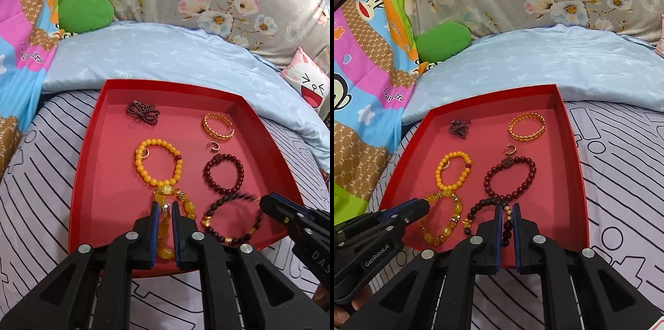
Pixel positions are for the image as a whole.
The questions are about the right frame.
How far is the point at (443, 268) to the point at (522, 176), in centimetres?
14.3
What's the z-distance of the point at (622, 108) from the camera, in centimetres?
20.5
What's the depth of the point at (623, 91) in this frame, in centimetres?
19.1
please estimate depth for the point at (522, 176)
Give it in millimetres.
188
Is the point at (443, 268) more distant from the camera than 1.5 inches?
Yes
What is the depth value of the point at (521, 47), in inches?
17.7
